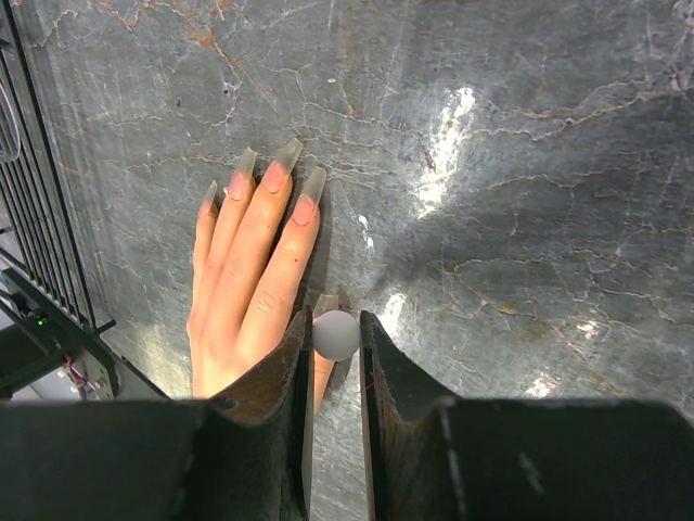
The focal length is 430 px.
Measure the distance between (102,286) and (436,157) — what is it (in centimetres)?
30.9

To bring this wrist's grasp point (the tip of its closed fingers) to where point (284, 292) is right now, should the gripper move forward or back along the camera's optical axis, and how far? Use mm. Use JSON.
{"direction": "forward", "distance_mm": 25}

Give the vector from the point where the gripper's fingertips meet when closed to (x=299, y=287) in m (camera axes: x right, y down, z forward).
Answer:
(-0.019, -0.009, 0.046)

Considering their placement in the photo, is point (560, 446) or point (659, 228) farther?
point (659, 228)

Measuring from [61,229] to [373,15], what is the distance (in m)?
0.291

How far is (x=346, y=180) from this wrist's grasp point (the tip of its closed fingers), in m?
0.050

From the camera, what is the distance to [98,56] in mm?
209

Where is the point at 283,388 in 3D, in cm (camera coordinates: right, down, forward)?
(-1.2, 2.5, 8.3)

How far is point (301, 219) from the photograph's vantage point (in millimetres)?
162

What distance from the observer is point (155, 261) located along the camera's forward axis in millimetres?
267

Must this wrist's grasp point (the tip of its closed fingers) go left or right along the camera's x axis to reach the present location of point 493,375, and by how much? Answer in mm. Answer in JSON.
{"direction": "right", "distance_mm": 56}

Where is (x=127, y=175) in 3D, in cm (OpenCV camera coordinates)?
(-12.5, -4.9, 24.2)

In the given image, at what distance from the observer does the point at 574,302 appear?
126mm

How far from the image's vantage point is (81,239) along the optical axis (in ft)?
1.051

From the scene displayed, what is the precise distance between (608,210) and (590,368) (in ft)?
0.172

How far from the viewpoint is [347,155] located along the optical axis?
0.149 m

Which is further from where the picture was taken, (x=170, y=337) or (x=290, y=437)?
(x=170, y=337)

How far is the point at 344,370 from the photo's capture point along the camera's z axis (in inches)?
8.06

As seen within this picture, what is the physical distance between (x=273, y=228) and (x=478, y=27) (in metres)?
0.102

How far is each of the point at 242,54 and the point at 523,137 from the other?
0.106m

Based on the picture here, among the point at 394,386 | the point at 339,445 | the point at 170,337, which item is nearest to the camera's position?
the point at 394,386

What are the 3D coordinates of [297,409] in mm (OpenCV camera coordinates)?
(-9, 27, 77)

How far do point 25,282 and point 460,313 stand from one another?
50.3 centimetres

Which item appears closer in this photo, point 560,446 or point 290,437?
point 560,446

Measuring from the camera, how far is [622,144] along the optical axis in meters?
0.102

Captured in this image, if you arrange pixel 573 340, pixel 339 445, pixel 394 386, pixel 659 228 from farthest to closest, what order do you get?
pixel 339 445
pixel 573 340
pixel 659 228
pixel 394 386

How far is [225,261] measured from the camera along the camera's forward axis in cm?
19.1
